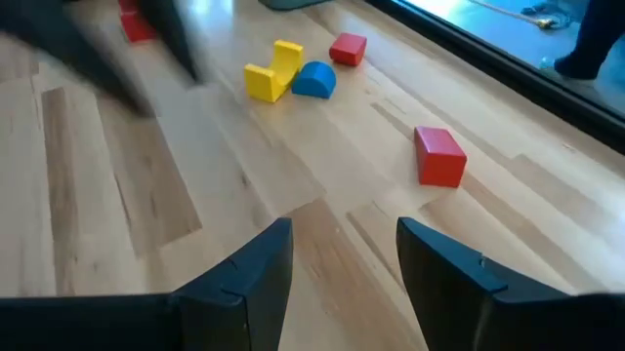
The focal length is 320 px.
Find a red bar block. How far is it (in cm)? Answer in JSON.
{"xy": [441, 157], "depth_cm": 23.0}
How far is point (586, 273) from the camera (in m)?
0.197
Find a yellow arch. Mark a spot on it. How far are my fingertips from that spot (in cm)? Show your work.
Where the fingertips would meet: at (349, 230), depth ≈ 10.9 cm
Yellow arch: at (268, 81), depth ≈ 28.4 cm
Ahead = object depth - fingertip depth = 28.4 - 10.9 = 17.5 cm
Right of the fingertips ≈ -5.6 cm
Down from the fingertips ≈ -10.3 cm
Straight-line distance = √(ahead² + right² + down²) = √(17.5² + (-5.6)² + (-10.3)²) = 21.1 cm
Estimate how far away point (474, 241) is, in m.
0.211
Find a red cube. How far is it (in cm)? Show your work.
Pixel: (350, 44)
Opposite edges: (332, 45), (364, 52)
Size in the image = √((364 - 332)² + (52 - 45)²) = 33 px
True size ≈ 3.4 cm
Distance from the camera = focal length × true size / size in the image = 320 × 3.4 / 33 = 33.0 cm
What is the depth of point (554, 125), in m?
0.287
